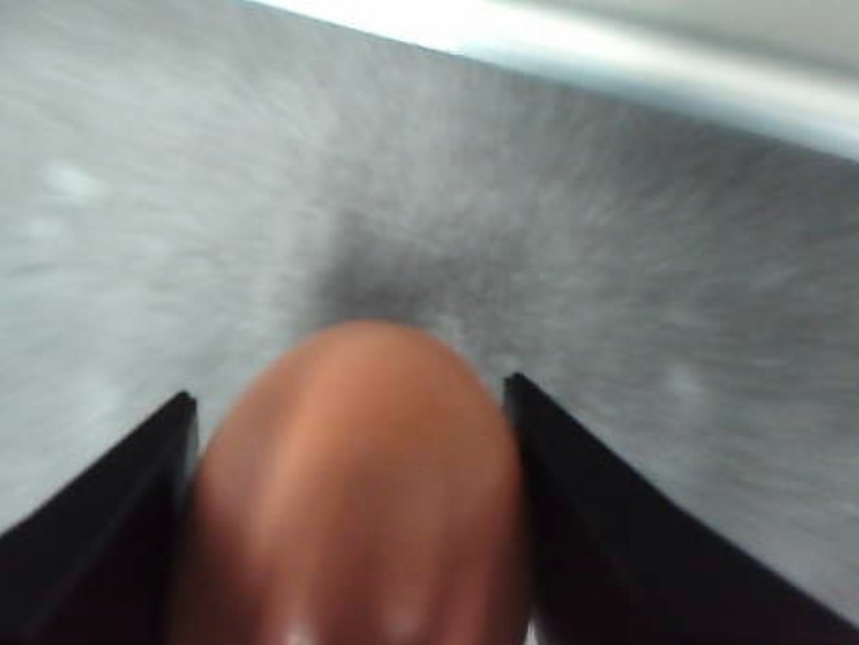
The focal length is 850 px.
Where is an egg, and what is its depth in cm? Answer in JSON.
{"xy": [356, 525], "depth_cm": 8.0}
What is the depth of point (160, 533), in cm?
9.7
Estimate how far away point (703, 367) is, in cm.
15.2
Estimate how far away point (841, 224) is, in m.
0.154
